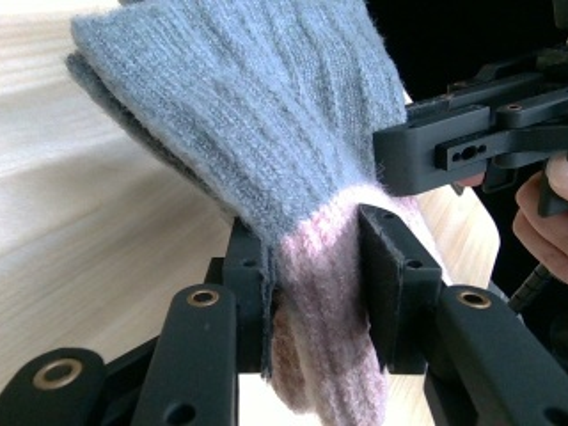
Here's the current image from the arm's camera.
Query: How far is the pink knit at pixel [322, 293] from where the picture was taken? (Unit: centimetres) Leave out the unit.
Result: 9.1
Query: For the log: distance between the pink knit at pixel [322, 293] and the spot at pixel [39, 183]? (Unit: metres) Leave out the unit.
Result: 0.129
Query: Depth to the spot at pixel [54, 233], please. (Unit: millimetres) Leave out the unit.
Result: 151
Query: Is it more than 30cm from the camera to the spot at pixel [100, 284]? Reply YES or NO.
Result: NO
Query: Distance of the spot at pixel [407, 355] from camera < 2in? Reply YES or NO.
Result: NO
